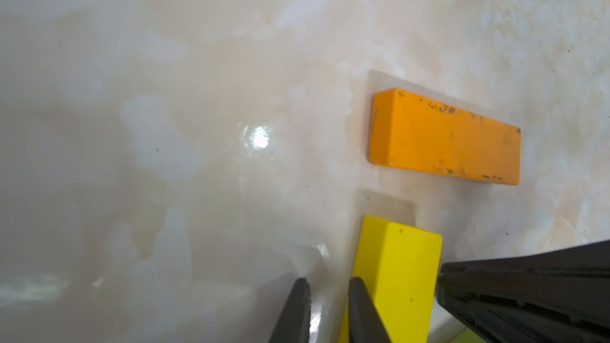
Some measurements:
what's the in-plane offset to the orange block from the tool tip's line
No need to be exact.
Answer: 2 inches right and 1 inch up should do it.
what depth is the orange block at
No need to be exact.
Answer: Roughly 5 inches from the viewpoint.
